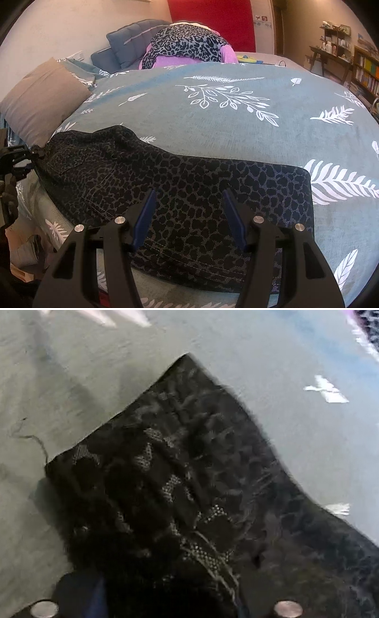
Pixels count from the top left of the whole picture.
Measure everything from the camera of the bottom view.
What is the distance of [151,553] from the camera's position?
120 millimetres

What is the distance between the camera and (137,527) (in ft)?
0.407

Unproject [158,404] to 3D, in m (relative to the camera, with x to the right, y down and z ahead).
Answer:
(-0.015, -0.028, 0.161)

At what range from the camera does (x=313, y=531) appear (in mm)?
233

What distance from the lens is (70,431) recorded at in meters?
0.170

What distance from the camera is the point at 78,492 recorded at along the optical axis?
131mm

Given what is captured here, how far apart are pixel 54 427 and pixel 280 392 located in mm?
234

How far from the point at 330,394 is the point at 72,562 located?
38.4 centimetres

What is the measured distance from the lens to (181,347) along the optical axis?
0.261m

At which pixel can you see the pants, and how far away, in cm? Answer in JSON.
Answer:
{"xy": [199, 534], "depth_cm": 12.9}

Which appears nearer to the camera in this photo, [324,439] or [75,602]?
[75,602]

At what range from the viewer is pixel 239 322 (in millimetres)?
336

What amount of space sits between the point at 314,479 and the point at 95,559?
0.233 m

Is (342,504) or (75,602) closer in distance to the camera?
(75,602)

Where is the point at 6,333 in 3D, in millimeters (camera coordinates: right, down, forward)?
(-106, -76, 168)

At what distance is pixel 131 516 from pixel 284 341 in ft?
1.117

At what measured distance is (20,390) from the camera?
16.1 centimetres

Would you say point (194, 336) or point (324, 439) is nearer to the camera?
point (194, 336)
